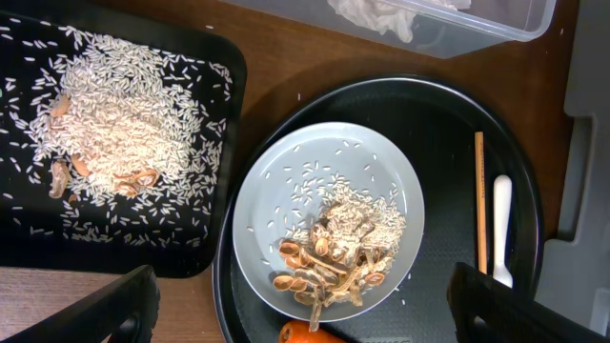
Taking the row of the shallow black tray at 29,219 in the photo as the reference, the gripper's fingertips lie below it.
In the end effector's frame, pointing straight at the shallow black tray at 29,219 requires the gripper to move down.
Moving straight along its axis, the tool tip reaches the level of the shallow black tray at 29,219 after 13cm.
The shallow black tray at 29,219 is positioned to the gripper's left.
